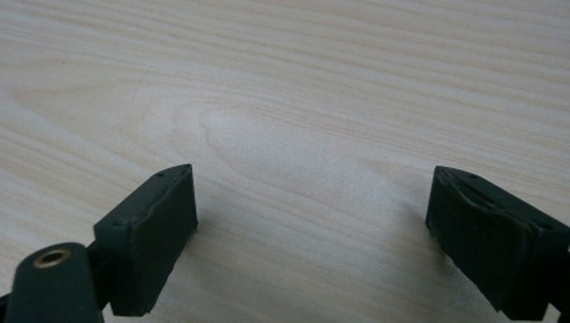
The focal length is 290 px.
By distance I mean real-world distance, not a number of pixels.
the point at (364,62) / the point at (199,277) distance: 11.7 centimeters
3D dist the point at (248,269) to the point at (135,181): 5.5 centimeters
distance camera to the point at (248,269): 9.6 centimeters
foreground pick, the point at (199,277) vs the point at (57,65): the point at (199,277)
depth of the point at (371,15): 15.7 centimeters
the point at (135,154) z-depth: 11.6 centimeters
